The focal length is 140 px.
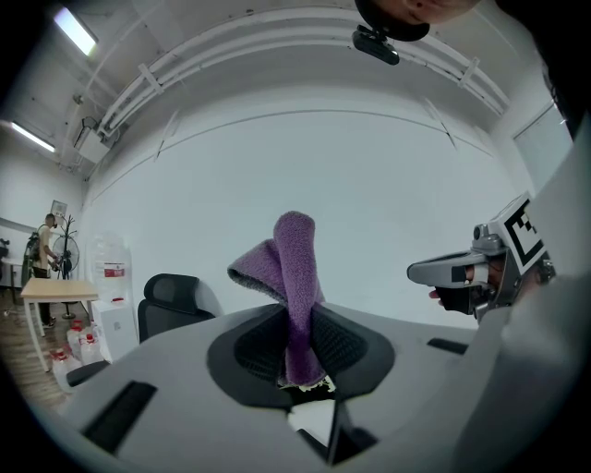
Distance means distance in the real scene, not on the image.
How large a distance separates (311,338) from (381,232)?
0.618 m

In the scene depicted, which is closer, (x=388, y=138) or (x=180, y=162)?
(x=388, y=138)

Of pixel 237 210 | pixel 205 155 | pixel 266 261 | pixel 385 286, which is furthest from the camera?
pixel 205 155

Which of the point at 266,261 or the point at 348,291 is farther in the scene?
the point at 348,291

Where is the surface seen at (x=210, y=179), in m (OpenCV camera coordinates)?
(-0.496, -0.331, 0.697)

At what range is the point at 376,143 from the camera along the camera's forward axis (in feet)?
2.131

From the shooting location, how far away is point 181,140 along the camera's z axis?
79.9cm

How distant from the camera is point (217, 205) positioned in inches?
26.11

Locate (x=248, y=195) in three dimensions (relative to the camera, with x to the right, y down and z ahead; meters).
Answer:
(-0.235, -0.207, 0.656)

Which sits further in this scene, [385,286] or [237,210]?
[237,210]

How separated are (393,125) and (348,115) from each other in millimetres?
316

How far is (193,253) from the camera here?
2.074 feet

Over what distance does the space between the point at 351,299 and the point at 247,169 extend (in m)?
0.815

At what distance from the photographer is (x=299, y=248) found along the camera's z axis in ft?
0.323

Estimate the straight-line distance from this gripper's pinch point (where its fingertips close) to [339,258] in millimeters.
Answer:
497

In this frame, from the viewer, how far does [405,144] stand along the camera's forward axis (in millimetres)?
636

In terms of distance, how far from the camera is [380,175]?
24.35 inches

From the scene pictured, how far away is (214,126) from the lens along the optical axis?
2.562 feet

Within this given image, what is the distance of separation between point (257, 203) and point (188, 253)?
45.8cm

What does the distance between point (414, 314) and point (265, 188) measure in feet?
3.099

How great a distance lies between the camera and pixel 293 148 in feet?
2.240

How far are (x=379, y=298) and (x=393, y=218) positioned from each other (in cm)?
37.4

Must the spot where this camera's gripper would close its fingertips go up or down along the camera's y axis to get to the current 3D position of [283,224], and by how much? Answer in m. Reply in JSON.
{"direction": "up", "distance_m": 0.063}

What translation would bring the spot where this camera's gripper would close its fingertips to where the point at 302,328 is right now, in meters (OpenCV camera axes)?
(-0.003, 0.015, -0.017)

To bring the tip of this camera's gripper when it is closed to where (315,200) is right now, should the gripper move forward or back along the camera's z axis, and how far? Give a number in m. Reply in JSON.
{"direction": "forward", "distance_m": 0.514}

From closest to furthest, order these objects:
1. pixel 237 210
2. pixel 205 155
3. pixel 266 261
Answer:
1. pixel 266 261
2. pixel 237 210
3. pixel 205 155

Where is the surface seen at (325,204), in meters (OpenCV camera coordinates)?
(0.133, -0.147, 0.617)
